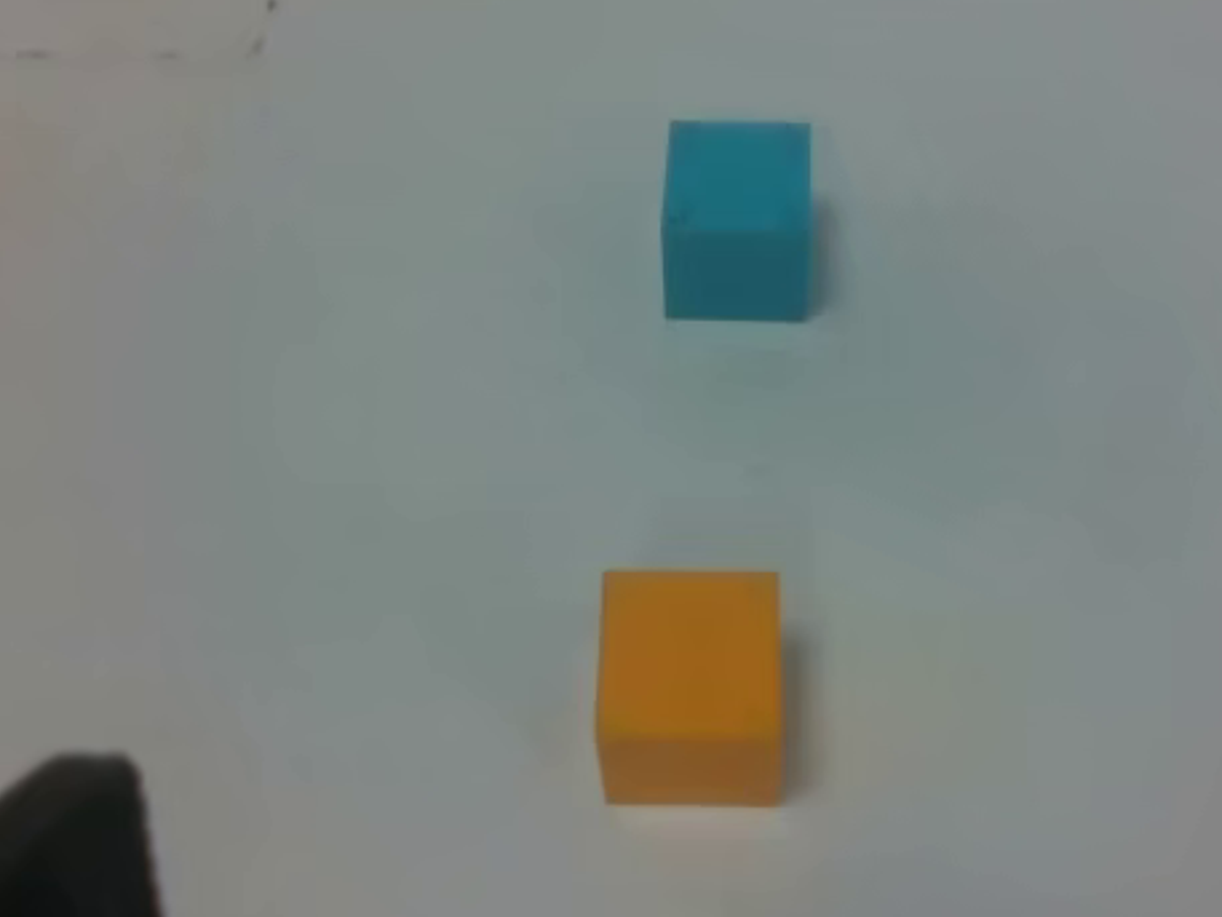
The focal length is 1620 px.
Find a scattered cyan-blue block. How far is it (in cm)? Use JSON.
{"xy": [739, 185], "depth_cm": 39.3}
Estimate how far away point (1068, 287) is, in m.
0.423
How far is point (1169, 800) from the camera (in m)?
0.339
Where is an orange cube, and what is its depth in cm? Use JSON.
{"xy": [691, 640], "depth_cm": 32.4}
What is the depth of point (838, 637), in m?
0.360
